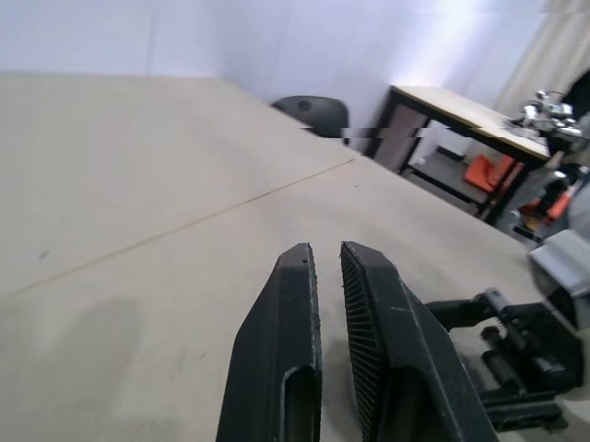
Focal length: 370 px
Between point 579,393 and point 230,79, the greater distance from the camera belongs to point 230,79.
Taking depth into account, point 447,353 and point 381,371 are 1.3cm apart.
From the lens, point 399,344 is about 6.2cm away.
